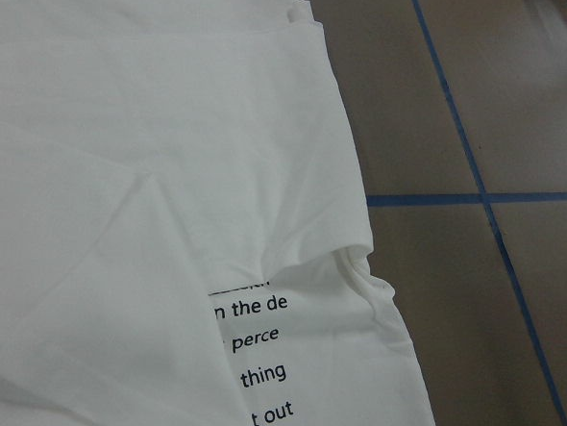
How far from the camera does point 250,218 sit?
301mm

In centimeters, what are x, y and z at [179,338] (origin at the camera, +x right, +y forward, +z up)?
(-5.8, 24.9, -6.9)

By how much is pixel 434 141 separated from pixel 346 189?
6.62 inches

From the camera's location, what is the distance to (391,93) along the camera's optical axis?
428mm

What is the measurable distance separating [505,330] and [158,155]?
1.048ft

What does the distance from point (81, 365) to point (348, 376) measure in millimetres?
162

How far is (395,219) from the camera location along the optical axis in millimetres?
369

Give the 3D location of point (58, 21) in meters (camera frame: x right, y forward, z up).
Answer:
(-0.145, 0.291, 0.124)

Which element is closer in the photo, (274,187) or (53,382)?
(53,382)

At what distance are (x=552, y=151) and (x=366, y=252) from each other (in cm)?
37.4

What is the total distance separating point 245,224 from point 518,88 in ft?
1.438

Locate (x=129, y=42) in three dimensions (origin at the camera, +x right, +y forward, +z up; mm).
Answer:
(-106, 309, 117)

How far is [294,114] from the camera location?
352 mm

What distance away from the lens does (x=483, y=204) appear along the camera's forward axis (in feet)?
1.417

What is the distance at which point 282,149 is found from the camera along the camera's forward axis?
0.334 metres

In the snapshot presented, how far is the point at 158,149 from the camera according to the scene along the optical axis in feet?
0.947

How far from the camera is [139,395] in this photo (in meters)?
0.231

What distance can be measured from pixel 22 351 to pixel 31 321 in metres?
0.014

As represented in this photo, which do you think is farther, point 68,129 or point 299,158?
point 299,158

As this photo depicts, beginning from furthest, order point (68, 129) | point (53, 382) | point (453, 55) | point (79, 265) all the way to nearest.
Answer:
1. point (453, 55)
2. point (68, 129)
3. point (79, 265)
4. point (53, 382)

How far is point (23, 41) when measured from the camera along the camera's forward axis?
0.275m

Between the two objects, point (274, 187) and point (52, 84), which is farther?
point (274, 187)

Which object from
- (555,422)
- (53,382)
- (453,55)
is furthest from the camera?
(453,55)
